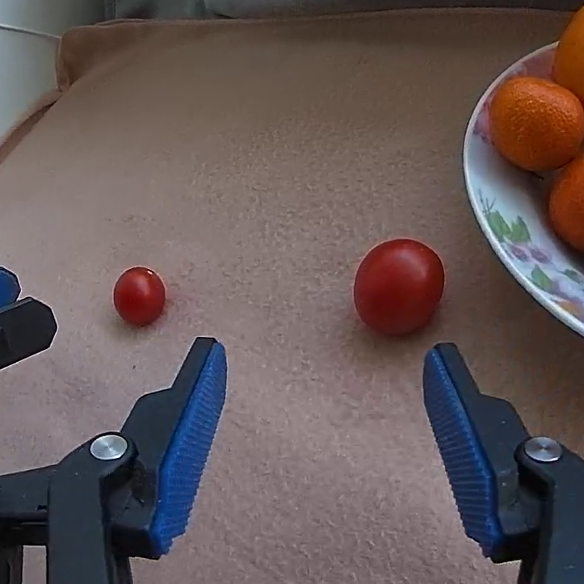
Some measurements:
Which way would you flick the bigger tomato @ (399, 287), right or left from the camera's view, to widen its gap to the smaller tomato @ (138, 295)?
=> right
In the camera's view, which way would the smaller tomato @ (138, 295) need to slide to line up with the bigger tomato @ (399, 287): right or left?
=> right
